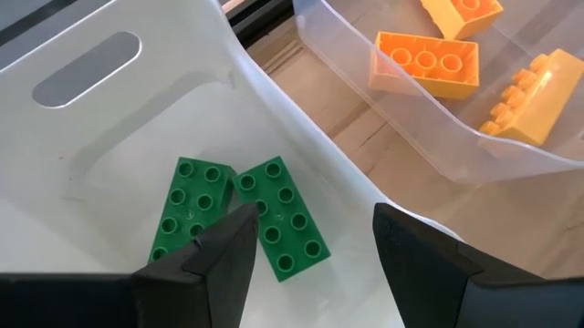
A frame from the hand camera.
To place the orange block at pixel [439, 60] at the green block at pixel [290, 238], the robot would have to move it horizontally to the left in the image.
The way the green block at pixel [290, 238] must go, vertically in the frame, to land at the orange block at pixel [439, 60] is up.
